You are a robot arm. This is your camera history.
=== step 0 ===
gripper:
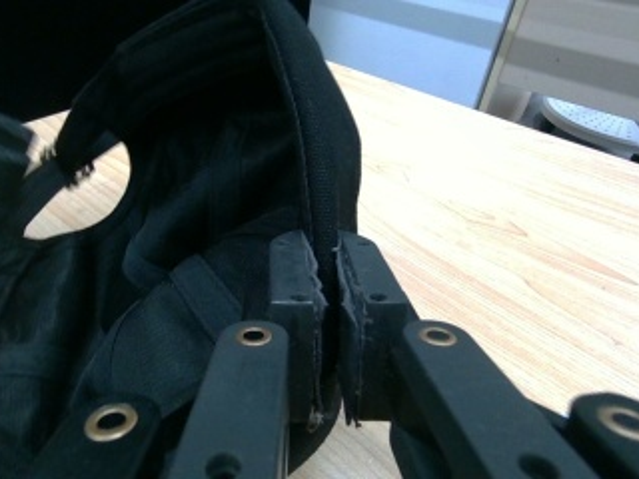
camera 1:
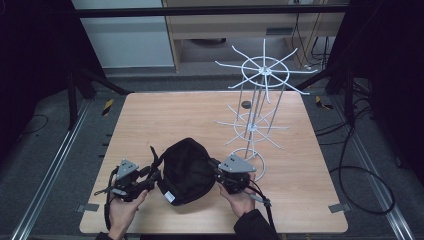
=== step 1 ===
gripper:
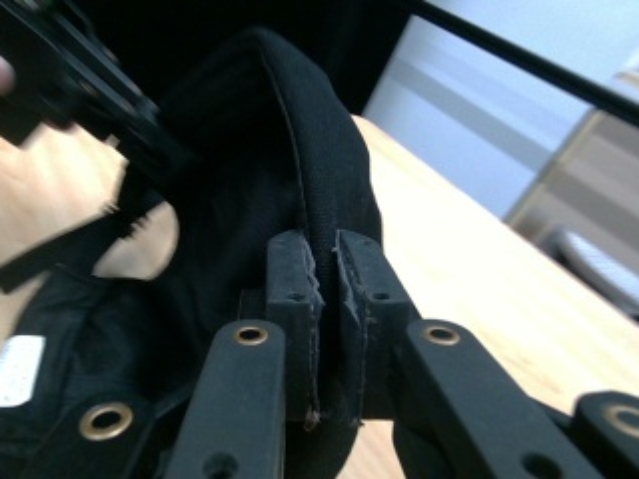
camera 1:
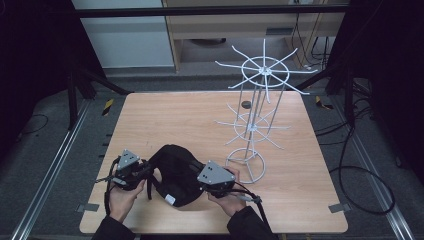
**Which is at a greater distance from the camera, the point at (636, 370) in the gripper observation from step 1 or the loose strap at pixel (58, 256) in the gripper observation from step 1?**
point at (636, 370) in the gripper observation from step 1

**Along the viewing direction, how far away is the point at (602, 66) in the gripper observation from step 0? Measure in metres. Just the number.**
1.212

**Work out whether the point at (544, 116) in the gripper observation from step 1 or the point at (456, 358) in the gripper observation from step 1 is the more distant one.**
point at (544, 116) in the gripper observation from step 1

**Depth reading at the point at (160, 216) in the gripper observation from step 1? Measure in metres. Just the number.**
0.317

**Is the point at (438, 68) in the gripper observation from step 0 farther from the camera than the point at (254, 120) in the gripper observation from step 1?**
Yes

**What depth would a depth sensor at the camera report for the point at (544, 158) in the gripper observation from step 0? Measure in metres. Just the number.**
0.424

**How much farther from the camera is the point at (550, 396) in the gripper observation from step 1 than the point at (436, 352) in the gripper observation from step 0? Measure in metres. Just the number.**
0.255

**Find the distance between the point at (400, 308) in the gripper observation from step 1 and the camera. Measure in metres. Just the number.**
0.080

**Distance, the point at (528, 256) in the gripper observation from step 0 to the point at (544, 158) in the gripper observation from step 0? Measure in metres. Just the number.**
0.157

